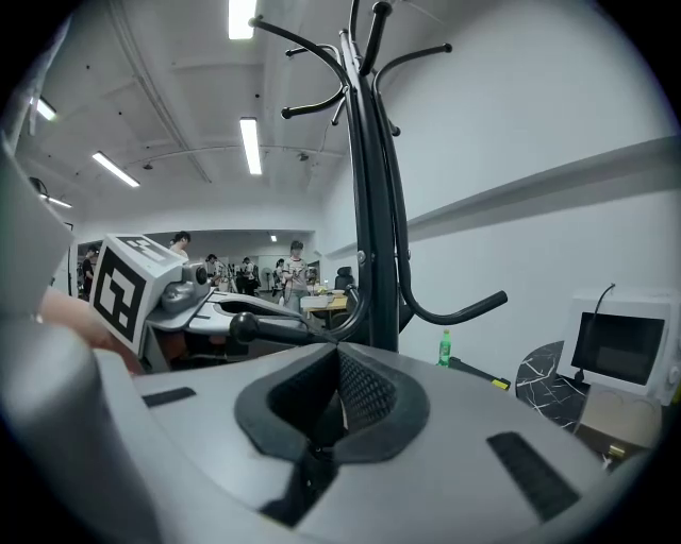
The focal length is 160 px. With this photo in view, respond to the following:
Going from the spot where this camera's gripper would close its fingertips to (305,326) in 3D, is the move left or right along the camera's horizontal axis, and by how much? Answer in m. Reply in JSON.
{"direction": "left", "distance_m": 0.024}

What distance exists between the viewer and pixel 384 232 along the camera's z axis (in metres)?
0.16

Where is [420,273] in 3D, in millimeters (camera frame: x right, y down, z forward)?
(701, 68, 1315)

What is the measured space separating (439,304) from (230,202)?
4306 millimetres

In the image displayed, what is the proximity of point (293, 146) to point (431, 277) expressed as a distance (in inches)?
112.35

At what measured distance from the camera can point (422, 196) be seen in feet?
3.60

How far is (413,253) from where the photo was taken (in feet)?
4.58

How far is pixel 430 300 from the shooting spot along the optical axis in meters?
1.21

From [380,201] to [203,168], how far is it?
4.27m

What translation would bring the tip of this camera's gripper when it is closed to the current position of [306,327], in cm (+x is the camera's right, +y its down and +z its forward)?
(-2.3, 0.3, 3.0)

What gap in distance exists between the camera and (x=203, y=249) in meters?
3.60

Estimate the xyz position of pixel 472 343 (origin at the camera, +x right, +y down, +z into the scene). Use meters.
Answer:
(0.850, 0.501, 0.799)

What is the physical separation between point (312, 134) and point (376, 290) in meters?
2.89

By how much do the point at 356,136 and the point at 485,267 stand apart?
3.555 ft

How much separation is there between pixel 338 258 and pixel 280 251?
2027mm

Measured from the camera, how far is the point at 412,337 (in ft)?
4.46

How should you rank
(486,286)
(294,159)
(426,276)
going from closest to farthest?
(486,286), (426,276), (294,159)

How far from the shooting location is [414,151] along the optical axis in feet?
3.61

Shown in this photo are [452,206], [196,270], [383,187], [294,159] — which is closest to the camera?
[196,270]

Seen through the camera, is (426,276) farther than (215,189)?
No

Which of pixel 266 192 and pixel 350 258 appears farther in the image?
pixel 266 192

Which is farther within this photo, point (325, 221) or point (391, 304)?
point (325, 221)

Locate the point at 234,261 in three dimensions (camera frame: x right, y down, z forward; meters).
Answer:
(-2.898, -0.107, 3.948)

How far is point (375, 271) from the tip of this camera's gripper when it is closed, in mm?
82

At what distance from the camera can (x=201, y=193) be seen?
2883 mm

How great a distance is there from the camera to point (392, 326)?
160 mm

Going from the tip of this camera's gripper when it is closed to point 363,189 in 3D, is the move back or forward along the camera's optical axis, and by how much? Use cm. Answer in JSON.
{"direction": "forward", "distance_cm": 5.2}
